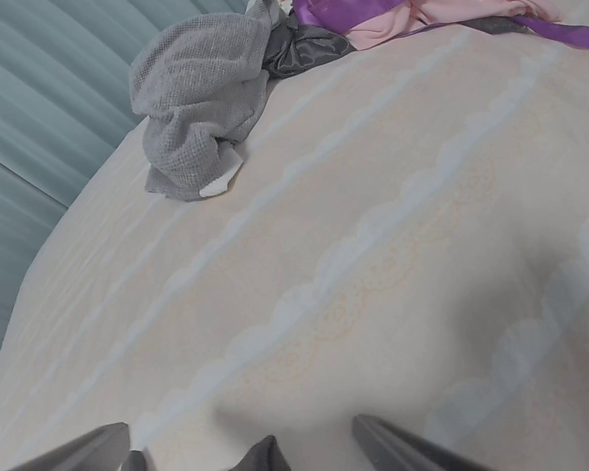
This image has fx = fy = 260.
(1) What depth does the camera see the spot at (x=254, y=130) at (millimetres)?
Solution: 254 millimetres
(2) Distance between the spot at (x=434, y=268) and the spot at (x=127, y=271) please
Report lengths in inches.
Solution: 9.8 inches
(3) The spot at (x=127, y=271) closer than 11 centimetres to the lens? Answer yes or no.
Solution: No
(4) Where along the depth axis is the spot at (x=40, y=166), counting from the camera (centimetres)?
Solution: 89.6 centimetres
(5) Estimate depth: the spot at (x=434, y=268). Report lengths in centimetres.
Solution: 10.2 centimetres
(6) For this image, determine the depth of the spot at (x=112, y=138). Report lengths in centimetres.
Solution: 103.6 centimetres
